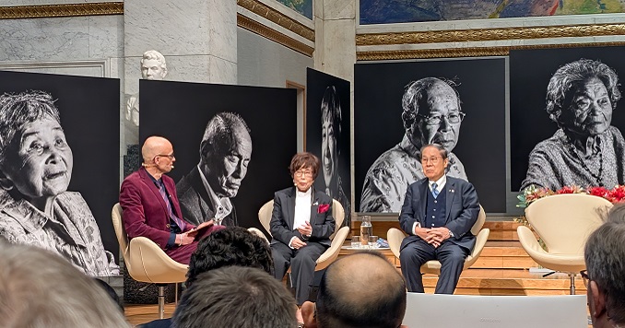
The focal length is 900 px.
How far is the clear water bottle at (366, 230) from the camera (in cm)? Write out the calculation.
Edges: (366, 215), (365, 245)
Real size ≈ 27.1 cm
Size in the image = √((366 − 365)² + (245 − 215)²) = 30 px
Depth = focal length × real size / size in the image = 900 × 27.1 / 30 = 813.0 cm
